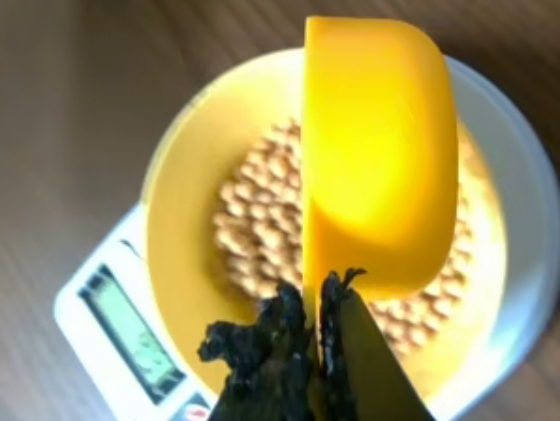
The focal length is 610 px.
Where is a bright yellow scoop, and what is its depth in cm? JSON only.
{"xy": [378, 121], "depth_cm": 11.2}
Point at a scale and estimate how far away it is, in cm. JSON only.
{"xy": [106, 316], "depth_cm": 28.5}
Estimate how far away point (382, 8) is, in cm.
27.7
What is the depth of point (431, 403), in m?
0.17
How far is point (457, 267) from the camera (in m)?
0.20
